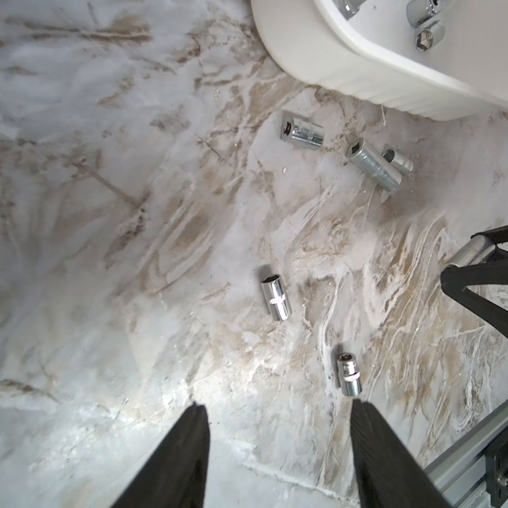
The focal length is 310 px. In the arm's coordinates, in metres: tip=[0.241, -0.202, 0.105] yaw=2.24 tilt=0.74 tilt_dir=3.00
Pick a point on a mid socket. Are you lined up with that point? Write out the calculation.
Mid socket: pixel (275, 298)
Spot straight below the gripper: (191, 343)
Error right in the picture: about 0.048 m
Error up in the picture: about 0.020 m
Picture right, in the arm's axes = (cos(yaw), sin(yaw)) = (cos(2.24), sin(2.24)) = (-0.620, 0.784)
Picture up, in the arm's axes = (-sin(yaw), cos(yaw)) = (-0.784, -0.620)
Move = error right * picture right + error up * picture up = 0.048 * (-0.620, 0.784) + 0.020 * (-0.784, -0.620) = (-0.045, 0.025) m
Goal = tip + move = (0.241, -0.202) + (-0.045, 0.025) = (0.196, -0.177) m
Distance to move = sqrt((-0.045)^2 + 0.025^2) = 0.051 m
Lined up (within 0.02 m)? 0.051 >= 0.02, so no
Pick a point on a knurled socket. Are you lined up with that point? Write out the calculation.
Knurled socket: pixel (349, 377)
Spot straight below the gripper: (191, 343)
Error right in the picture: about 0.108 m
Error up in the picture: about -0.037 m
Picture right, in the arm's axes = (cos(yaw), sin(yaw)) = (cos(2.24), sin(2.24)) = (-0.620, 0.784)
Picture up, in the arm's axes = (-sin(yaw), cos(yaw)) = (-0.784, -0.620)
Move = error right * picture right + error up * picture up = 0.108 * (-0.620, 0.784) + (-0.037) * (-0.784, -0.620) = (-0.038, 0.108) m
Goal = tip + move = (0.241, -0.202) + (-0.038, 0.108) = (0.203, -0.094) m
Distance to move = sqrt((-0.038)^2 + 0.108^2) = 0.114 m
Lined up (within 0.02 m)? 0.114 >= 0.02, so no
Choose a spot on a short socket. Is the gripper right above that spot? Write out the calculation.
Short socket: pixel (399, 161)
Spot straight below the gripper: (191, 343)
Error right in the picture: about 0.158 m
Error up in the picture: about 0.112 m
Picture right, in the arm's axes = (cos(yaw), sin(yaw)) = (cos(2.24), sin(2.24)) = (-0.620, 0.784)
Picture up, in the arm's axes = (-sin(yaw), cos(yaw)) = (-0.784, -0.620)
Move = error right * picture right + error up * picture up = 0.158 * (-0.620, 0.784) + 0.112 * (-0.784, -0.620) = (-0.186, 0.054) m
Goal = tip + move = (0.241, -0.202) + (-0.186, 0.054) = (0.055, -0.148) m
Distance to move = sqrt((-0.186)^2 + 0.054^2) = 0.194 m
Lined up (within 0.02 m)? 0.194 >= 0.02, so no
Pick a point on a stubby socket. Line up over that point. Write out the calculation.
Stubby socket: pixel (303, 132)
Spot straight below the gripper: (191, 343)
Error right in the picture: about 0.066 m
Error up in the picture: about 0.117 m
Picture right, in the arm's axes = (cos(yaw), sin(yaw)) = (cos(2.24), sin(2.24)) = (-0.620, 0.784)
Picture up, in the arm's axes = (-sin(yaw), cos(yaw)) = (-0.784, -0.620)
Move = error right * picture right + error up * picture up = 0.066 * (-0.620, 0.784) + 0.117 * (-0.784, -0.620) = (-0.133, -0.021) m
Goal = tip + move = (0.241, -0.202) + (-0.133, -0.021) = (0.108, -0.223) m
Distance to move = sqrt((-0.133)^2 + (-0.021)^2) = 0.135 m
Already lined up (within 0.02 m)? 0.135 >= 0.02, so no
